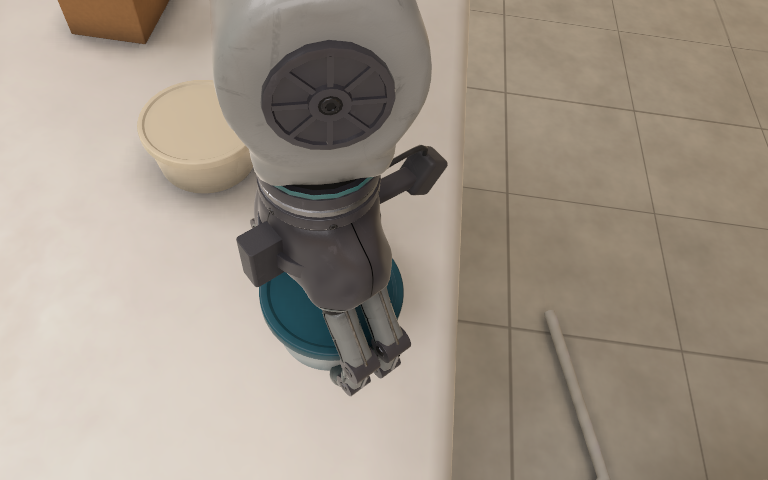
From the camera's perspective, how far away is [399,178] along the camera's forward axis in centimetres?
33.2

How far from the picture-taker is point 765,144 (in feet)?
6.470

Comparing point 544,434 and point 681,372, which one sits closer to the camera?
point 544,434

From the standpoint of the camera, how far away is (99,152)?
2.129ft

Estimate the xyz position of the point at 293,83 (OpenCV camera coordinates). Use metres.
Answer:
(-0.029, -0.051, 0.189)

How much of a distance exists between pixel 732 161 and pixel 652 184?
32.8 centimetres

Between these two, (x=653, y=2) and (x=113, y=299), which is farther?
(x=653, y=2)

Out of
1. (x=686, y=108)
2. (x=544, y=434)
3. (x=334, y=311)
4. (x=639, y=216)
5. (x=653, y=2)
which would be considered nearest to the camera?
(x=334, y=311)

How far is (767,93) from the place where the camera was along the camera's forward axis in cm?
212.8

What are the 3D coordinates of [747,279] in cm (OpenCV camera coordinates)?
(103.2, 11.2, 164.8)

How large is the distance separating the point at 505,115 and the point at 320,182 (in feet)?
5.902

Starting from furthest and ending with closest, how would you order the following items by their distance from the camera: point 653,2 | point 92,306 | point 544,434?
point 653,2, point 544,434, point 92,306

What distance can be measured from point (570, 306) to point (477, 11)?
1289mm

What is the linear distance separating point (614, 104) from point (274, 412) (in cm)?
186.9

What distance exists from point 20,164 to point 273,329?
44.6 centimetres

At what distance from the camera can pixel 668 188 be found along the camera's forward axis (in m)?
1.819

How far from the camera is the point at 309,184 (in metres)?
0.241

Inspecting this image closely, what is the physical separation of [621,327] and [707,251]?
41.0 cm

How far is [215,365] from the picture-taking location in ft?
1.716

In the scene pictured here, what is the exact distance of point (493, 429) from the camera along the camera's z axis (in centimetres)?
134.5

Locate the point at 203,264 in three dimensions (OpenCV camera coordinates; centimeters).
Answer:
(-18.0, 2.4, 58.0)

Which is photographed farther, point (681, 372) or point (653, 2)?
point (653, 2)

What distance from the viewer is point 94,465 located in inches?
18.42
